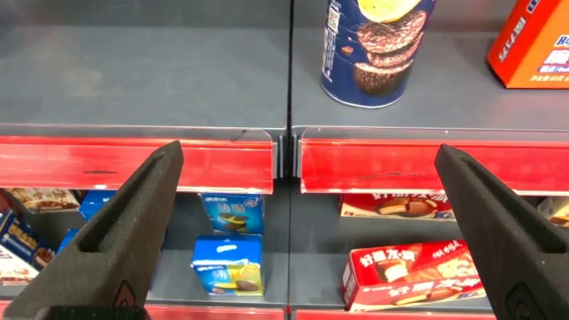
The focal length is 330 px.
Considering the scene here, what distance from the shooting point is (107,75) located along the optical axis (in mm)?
274

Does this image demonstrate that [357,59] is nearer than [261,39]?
Yes

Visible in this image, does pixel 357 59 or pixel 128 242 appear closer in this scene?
pixel 128 242

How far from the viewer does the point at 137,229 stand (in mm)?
84

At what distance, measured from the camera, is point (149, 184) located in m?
0.096

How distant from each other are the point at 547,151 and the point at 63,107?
0.352 metres

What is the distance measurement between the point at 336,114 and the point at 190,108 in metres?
0.109

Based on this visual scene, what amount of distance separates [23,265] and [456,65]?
63.8 cm

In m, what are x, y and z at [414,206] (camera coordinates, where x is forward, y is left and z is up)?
(0.592, -0.235, -0.084)

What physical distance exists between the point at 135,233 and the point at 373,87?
0.190 meters

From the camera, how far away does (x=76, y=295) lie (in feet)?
0.212

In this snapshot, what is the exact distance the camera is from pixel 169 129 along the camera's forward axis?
236 millimetres

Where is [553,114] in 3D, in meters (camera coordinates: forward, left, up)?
(0.237, -0.197, 0.033)

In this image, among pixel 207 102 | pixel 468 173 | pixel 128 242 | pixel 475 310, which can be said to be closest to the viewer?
pixel 128 242

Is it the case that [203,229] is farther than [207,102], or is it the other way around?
[203,229]

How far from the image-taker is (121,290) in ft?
0.246

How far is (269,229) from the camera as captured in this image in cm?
60.8

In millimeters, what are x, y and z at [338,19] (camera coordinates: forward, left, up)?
(207, -34, 88)

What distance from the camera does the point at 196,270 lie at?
1.527ft

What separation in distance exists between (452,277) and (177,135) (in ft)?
1.380

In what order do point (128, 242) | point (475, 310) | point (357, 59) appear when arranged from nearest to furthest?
point (128, 242)
point (357, 59)
point (475, 310)

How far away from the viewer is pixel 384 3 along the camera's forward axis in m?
0.186

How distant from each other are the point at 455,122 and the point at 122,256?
9.09 inches
